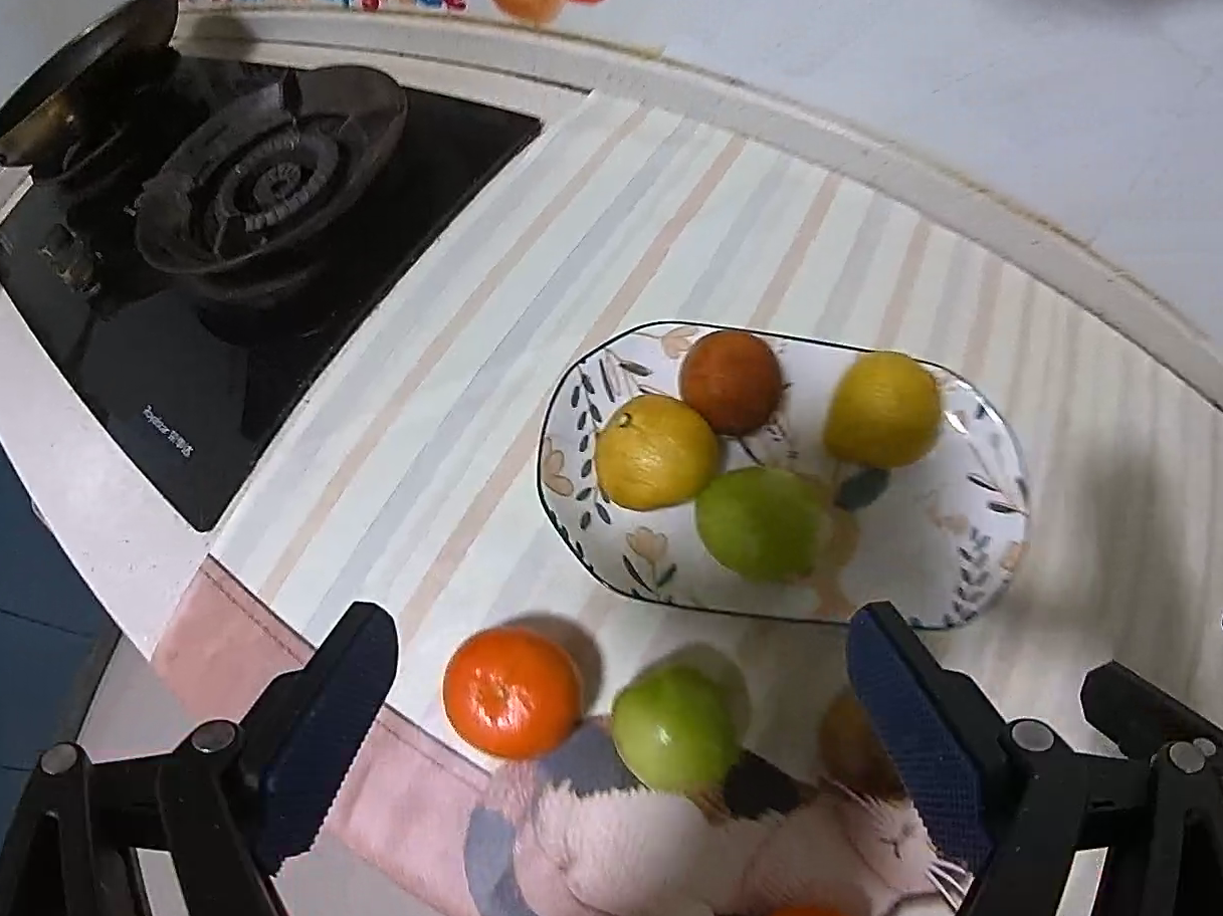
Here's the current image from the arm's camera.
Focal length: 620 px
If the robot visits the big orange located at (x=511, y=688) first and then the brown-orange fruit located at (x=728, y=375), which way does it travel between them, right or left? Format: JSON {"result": "right"}
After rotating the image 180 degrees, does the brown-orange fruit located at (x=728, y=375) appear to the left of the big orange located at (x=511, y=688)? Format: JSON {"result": "yes"}
